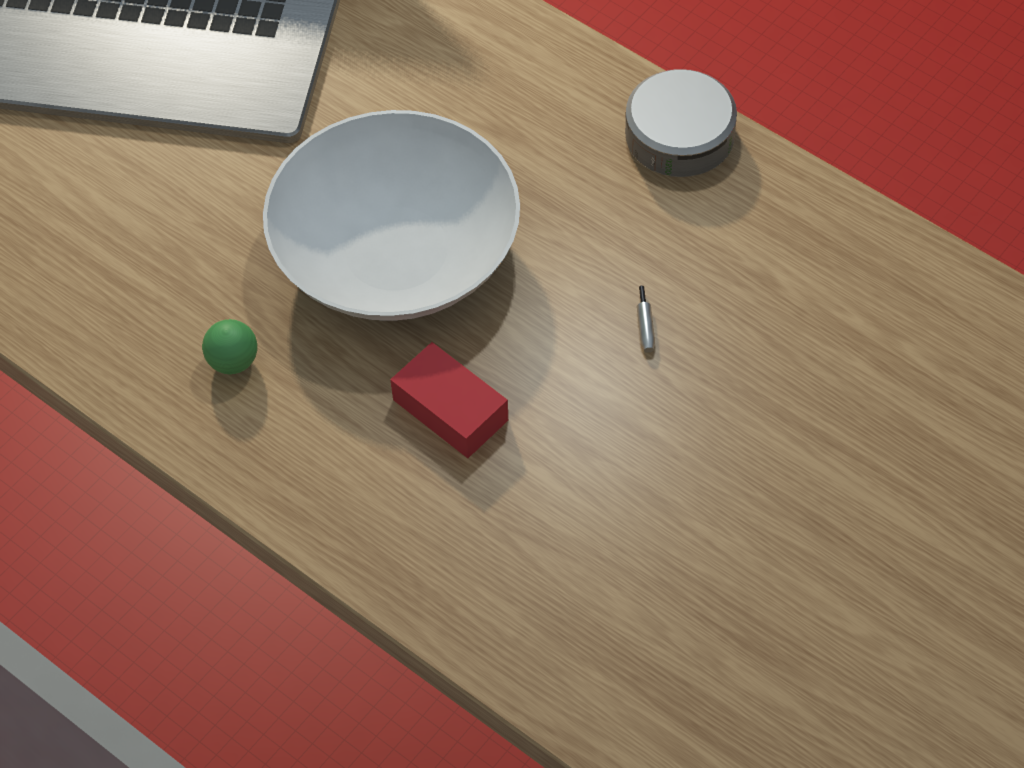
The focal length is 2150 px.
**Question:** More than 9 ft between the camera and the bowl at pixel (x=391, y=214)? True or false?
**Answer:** false

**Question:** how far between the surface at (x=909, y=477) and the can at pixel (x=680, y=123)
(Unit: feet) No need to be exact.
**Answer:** 1 ft

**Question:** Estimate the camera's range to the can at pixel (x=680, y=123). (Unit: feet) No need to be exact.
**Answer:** 5 ft

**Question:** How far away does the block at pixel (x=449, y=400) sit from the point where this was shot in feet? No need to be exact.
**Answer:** 5 ft

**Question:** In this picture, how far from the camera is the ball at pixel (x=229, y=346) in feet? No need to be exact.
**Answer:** 5 ft

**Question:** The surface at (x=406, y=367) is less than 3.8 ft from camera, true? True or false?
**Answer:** false

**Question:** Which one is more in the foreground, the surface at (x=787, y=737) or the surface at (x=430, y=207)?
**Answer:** the surface at (x=787, y=737)

